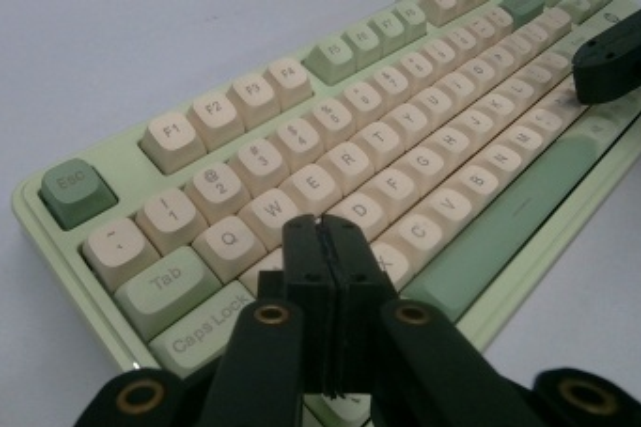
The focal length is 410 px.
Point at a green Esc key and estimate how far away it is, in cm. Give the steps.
Position in the image: (76, 192)
Endpoints: (59, 163), (90, 217)
Apparent span = √((90 − 59)² + (217 − 163)²) = 62 px
Real span ≈ 2.0 cm
Distance = focal length × real span ÷ apparent span = 410 × 2.0 ÷ 62 = 13.2 cm
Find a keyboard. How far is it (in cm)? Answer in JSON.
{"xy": [414, 128], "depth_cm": 16.8}
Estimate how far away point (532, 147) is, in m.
0.169
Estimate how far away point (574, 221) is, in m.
0.159
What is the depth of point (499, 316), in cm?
13.3
